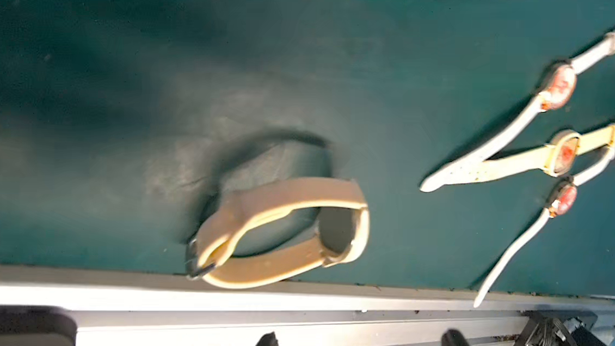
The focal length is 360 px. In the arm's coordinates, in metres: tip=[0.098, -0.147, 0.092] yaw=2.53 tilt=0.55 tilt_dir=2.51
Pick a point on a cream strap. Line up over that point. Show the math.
Cream strap: at (253, 207)
Spot straight below the gripper: (283, 212)
Offset right in the picture ~ -0.010 m
Offset up in the picture ~ 0.004 m
Picture right, in the arm's axes = (cos(yaw), sin(yaw)) = (cos(2.53), sin(2.53)) = (-0.819, 0.574)
Picture up, in the arm's axes = (-sin(yaw), cos(yaw)) = (-0.574, -0.819)
Move = offset right * picture right + offset up * picture up = -0.010 * (-0.819, 0.574) + 0.004 * (-0.574, -0.819) = (0.006, -0.009) m
New position = tip + move = (0.098, -0.147) + (0.006, -0.009) = (0.104, -0.156) m
Length of the move = sqrt(0.006**2 + (-0.009)**2) = 0.011 m
Lined up before moving (within 0.02 m)? 0.011 < 0.02, so yes
